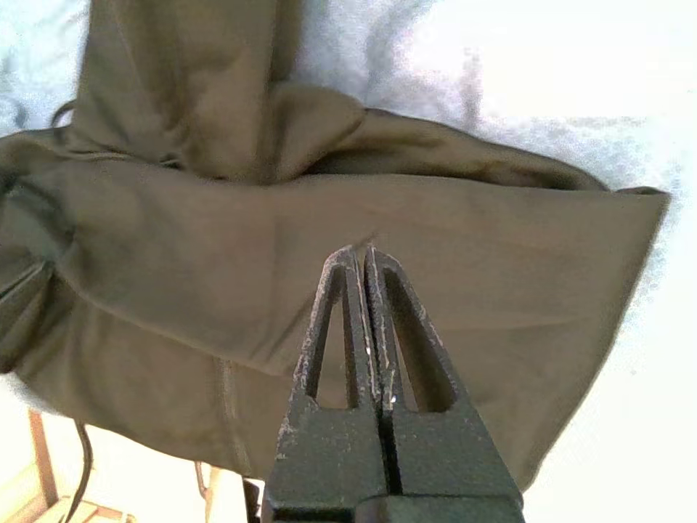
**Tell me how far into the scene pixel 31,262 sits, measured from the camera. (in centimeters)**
Around 41.9 centimeters.

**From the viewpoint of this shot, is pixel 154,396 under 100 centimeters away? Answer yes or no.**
Yes.

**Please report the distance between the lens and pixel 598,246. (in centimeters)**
Around 29.0 centimeters.

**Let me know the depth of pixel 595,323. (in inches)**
Around 11.8 inches.

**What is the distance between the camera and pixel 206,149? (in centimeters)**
Around 27.0 centimeters.

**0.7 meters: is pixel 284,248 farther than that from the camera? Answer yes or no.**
No.

